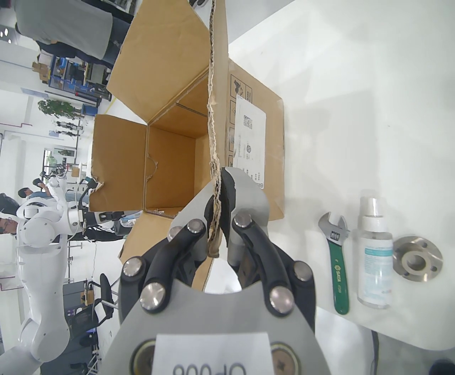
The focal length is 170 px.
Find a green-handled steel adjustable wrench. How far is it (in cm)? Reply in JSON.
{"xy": [335, 233], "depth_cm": 25.3}
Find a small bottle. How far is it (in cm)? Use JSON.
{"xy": [375, 240], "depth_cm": 19.7}
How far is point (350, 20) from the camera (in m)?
0.250
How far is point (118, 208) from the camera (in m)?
0.403
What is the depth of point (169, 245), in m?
0.076
